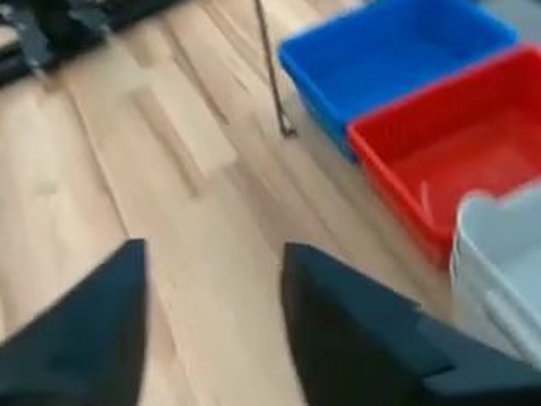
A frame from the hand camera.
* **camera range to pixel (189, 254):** 20.4 inches.
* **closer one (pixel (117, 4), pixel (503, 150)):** Pixel (503, 150).
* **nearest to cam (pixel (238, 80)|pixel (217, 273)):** Pixel (217, 273).
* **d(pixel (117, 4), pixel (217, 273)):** 18.8 inches.
